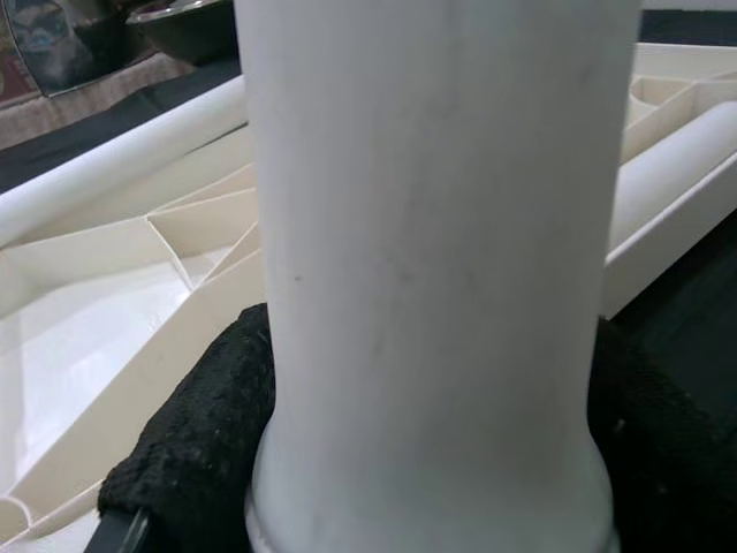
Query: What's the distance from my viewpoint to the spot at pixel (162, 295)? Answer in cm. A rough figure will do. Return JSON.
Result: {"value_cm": 25}
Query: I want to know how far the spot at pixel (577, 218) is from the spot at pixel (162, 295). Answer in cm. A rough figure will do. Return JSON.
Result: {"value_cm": 23}
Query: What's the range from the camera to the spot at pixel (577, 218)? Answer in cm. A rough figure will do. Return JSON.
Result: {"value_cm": 6}
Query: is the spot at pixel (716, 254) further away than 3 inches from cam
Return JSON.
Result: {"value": true}
